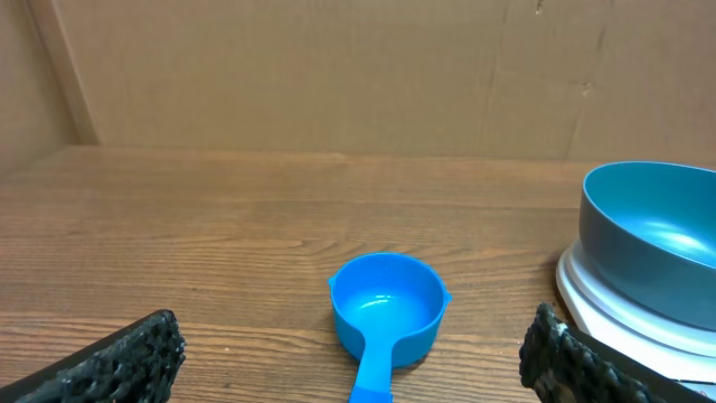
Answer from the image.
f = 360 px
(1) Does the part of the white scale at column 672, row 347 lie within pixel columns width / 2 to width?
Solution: Yes.
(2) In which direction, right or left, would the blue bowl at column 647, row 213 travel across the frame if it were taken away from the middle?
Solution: Right.
